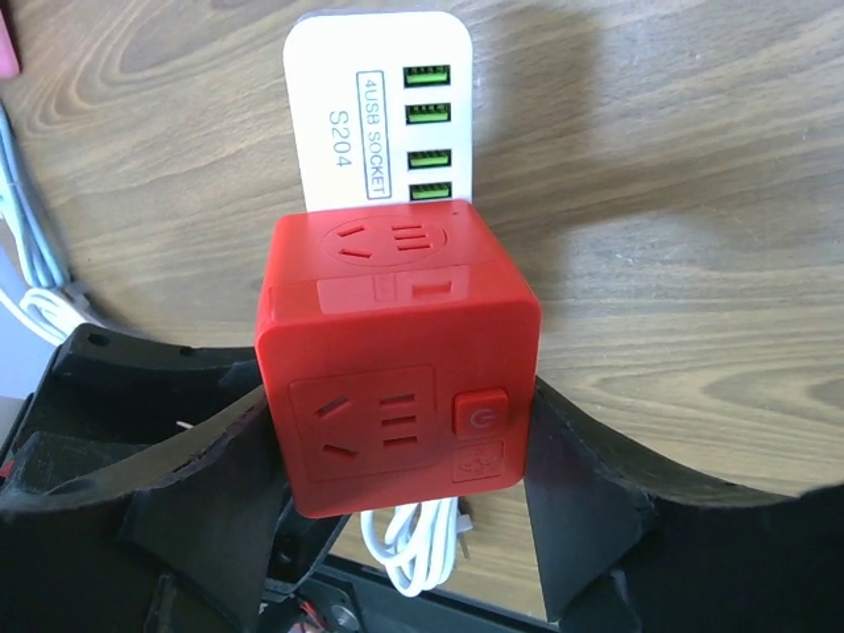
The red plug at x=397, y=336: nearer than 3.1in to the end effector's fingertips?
yes

